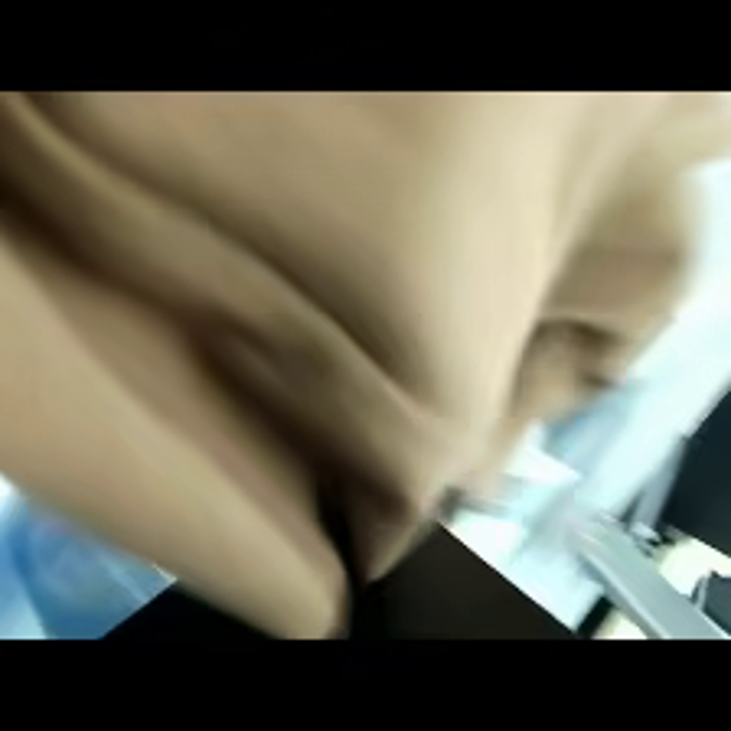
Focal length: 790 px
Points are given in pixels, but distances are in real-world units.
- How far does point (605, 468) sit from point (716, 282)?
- Around 13.7 centimeters.
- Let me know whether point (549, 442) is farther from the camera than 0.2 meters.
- Yes.
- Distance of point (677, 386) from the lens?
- Around 54.2 centimeters.
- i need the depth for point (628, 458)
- Around 51.4 centimeters.
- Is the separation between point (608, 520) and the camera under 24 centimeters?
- No.
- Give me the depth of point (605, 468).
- Around 50.0 centimeters.
